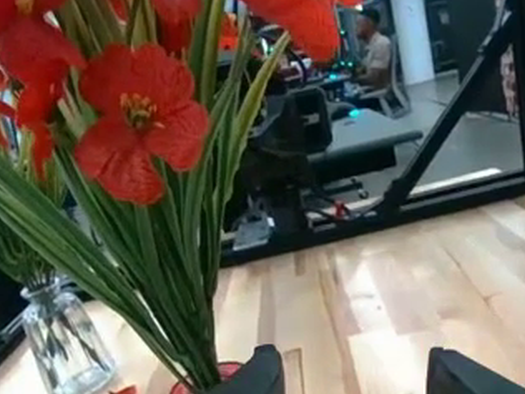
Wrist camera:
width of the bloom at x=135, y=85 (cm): 2.5
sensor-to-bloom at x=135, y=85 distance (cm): 12.5
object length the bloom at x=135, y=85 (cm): 3.7
